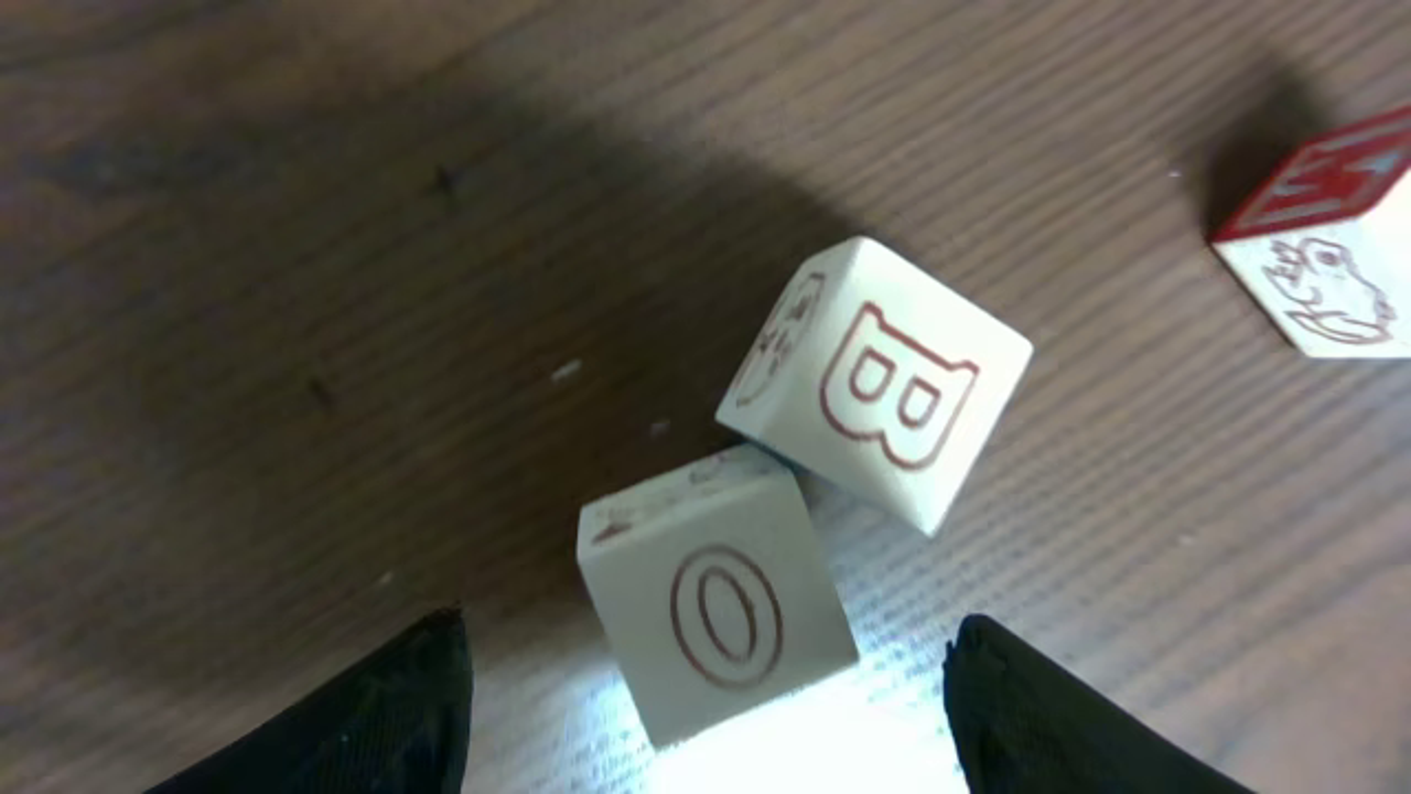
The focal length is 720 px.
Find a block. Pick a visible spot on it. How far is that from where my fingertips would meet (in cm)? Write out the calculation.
Where the fingertips would meet: at (704, 652), depth ≈ 9.5 cm
Block: at (713, 594), depth ≈ 9.3 cm
Ahead = object depth - fingertip depth = 9.3 - 9.5 = -0.2 cm
Right of the fingertips ≈ 0.1 cm
Down from the fingertips ≈ -0.8 cm
Straight-line distance = sqrt(ahead^2 + right^2 + down^2) = sqrt((-0.2)^2 + 0.1^2 + (-0.8)^2) = 0.8 cm
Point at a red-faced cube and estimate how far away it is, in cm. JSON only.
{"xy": [1310, 243], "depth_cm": 11.7}
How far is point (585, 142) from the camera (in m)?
0.118
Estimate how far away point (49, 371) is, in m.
0.108
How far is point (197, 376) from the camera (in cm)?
11.1
